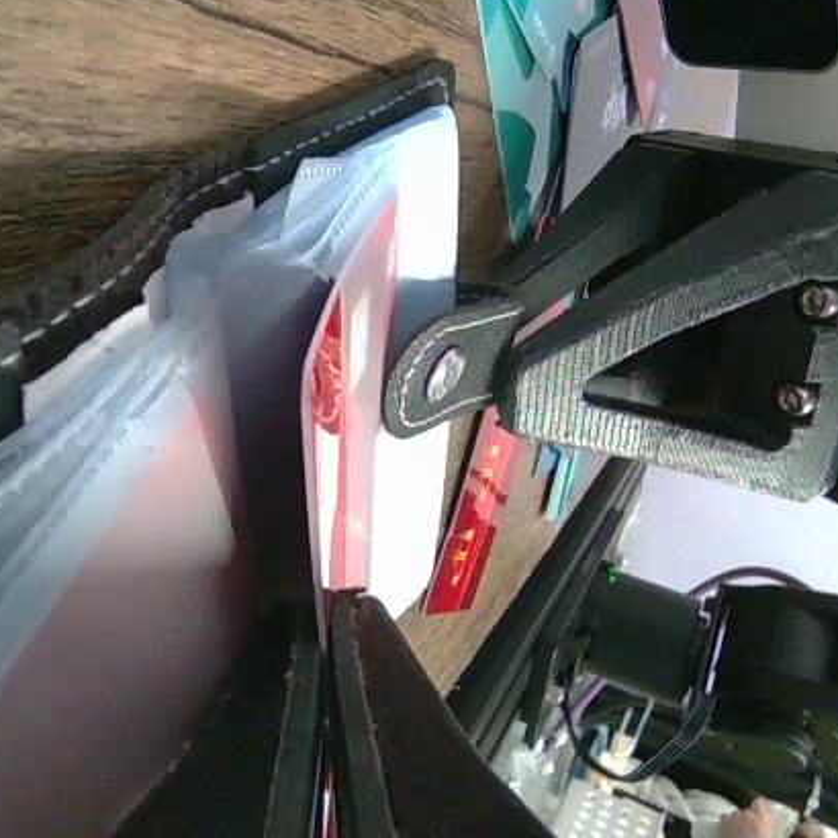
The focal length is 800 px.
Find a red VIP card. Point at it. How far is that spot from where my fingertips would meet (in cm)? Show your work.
Where the fingertips would meet: pixel (326, 646), depth ≈ 9.5 cm
Red VIP card: pixel (346, 358), depth ≈ 9.2 cm
Ahead = object depth − fingertip depth = 9.2 − 9.5 = -0.3 cm
Right of the fingertips ≈ 0.2 cm
Down from the fingertips ≈ -3.4 cm
Total distance = √(ahead² + right² + down²) = √((-0.3)² + 0.2² + (-3.4)²) = 3.4 cm
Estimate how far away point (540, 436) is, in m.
0.145
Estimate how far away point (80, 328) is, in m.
0.062
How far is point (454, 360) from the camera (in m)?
0.127
